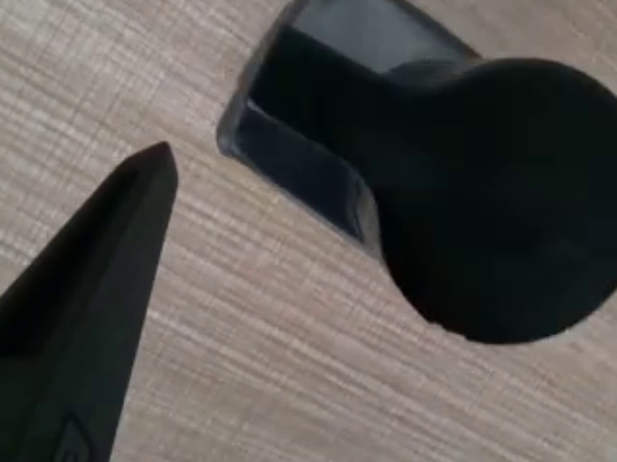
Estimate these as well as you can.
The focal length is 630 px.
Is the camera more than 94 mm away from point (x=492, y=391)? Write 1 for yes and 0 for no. 1
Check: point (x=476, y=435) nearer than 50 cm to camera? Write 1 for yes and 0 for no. 1
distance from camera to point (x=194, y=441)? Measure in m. 0.219 m.
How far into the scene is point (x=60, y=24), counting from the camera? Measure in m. 0.183 m.
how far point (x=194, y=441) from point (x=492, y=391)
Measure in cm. 10.6 cm.
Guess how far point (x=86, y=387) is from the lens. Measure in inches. 3.4 in.
